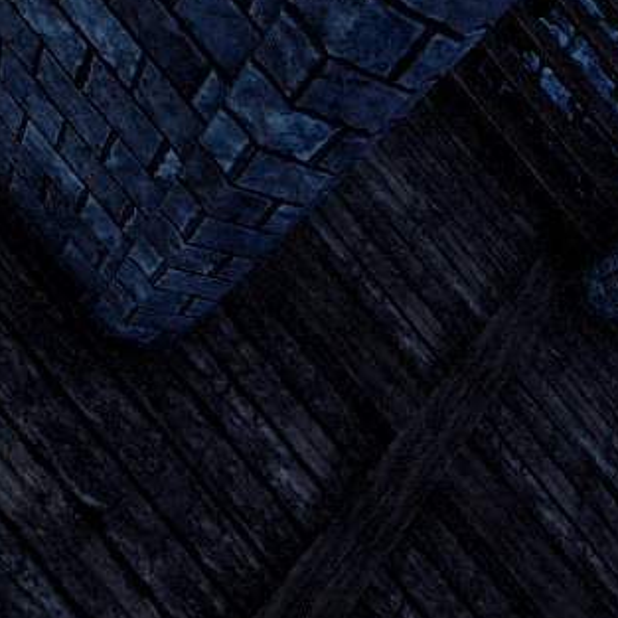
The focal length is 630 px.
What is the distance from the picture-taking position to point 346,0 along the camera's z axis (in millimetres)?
1331

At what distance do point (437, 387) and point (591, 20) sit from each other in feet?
11.8

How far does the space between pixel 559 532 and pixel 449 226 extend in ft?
6.97

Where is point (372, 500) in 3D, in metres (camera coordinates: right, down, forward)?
(0.33, 0.97, 3.29)

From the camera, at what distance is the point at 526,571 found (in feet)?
11.8

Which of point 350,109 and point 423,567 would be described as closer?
point 350,109

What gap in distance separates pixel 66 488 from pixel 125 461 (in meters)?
0.25

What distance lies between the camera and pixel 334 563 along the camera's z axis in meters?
3.06

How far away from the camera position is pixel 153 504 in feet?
9.17

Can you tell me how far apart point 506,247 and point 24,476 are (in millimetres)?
3610

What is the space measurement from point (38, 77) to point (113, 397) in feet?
4.51

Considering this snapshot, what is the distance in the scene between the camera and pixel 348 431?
342cm

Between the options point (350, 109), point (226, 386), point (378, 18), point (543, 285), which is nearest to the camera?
point (378, 18)

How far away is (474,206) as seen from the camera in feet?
15.7

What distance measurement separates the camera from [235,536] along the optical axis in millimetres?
2907

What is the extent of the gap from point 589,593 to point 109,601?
111 inches

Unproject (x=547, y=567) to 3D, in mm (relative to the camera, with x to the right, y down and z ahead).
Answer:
(1382, 1479, 3698)

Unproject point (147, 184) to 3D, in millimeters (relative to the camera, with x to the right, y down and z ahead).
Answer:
(-549, -429, 2148)

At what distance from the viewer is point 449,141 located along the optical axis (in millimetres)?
4954

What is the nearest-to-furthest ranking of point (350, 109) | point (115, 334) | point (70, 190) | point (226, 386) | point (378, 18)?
point (378, 18) < point (350, 109) < point (70, 190) < point (115, 334) < point (226, 386)

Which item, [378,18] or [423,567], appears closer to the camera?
[378,18]

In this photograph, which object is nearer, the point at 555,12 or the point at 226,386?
the point at 226,386

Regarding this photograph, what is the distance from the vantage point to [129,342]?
2932 millimetres
